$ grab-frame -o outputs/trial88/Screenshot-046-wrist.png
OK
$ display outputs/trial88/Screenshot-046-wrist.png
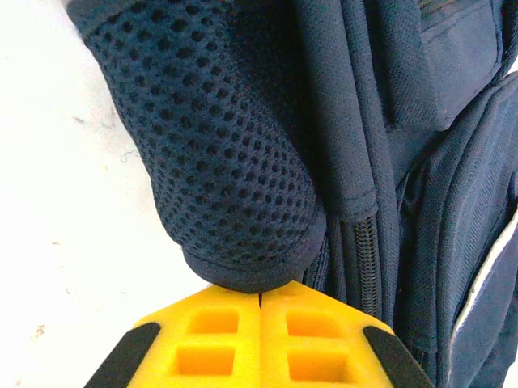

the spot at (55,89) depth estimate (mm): 91
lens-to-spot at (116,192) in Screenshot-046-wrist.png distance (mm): 107
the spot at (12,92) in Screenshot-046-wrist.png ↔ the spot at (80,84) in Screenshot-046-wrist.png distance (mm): 18
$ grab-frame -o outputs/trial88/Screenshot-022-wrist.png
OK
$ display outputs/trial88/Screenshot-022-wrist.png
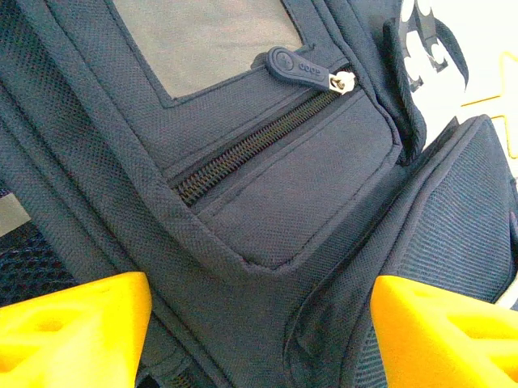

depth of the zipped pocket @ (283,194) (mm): 111
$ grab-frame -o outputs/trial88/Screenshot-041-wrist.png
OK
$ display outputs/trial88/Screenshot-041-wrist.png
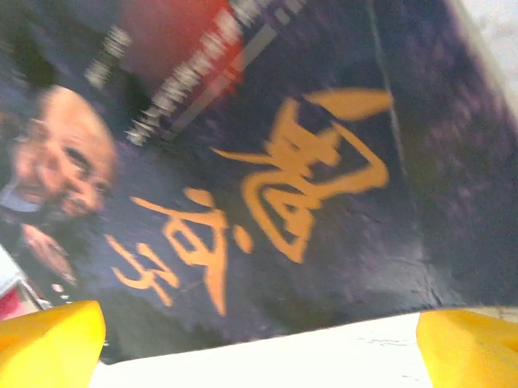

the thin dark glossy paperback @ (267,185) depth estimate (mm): 83
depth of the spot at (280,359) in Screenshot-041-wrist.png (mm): 140
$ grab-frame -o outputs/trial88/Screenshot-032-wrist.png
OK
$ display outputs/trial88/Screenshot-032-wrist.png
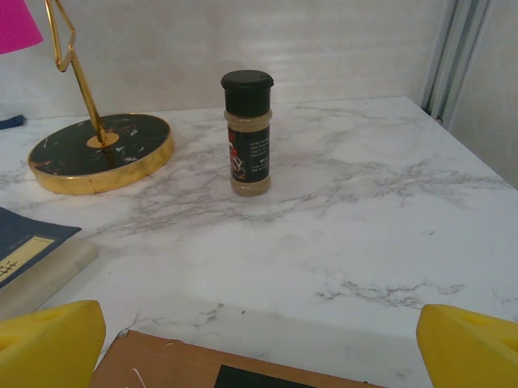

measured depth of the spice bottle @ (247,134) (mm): 261
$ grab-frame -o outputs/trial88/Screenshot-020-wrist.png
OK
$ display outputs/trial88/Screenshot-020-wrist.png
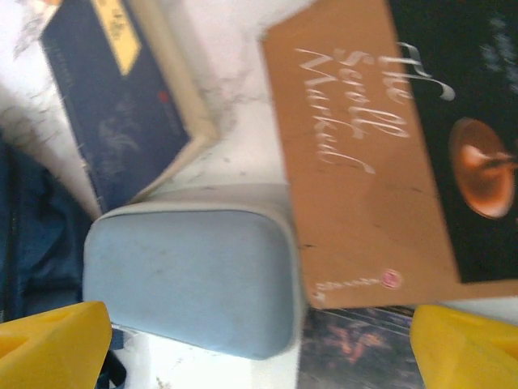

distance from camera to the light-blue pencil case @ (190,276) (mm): 175
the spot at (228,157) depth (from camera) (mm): 205
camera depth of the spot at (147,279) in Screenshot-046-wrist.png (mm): 119
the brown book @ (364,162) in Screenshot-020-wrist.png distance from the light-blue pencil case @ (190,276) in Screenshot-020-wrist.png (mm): 108
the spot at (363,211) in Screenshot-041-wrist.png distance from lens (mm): 73
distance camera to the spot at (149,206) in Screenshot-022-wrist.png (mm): 88
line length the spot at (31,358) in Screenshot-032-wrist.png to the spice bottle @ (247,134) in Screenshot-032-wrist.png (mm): 216
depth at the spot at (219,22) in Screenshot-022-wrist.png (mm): 118
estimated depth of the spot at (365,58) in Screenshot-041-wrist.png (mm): 60
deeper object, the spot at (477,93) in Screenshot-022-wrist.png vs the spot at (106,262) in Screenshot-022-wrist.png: spot at (477,93) in Screenshot-022-wrist.png
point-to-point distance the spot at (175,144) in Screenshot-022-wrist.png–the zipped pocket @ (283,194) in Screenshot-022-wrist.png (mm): 40
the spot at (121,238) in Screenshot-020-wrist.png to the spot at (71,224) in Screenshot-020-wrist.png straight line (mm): 81
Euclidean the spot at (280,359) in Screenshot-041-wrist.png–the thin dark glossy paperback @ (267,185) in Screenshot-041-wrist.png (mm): 95
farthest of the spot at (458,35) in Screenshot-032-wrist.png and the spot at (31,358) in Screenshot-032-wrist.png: spot at (458,35) in Screenshot-032-wrist.png
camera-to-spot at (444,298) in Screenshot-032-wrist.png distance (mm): 204
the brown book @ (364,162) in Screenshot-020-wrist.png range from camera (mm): 143
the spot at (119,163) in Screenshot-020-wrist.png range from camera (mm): 242
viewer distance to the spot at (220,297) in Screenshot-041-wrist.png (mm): 112
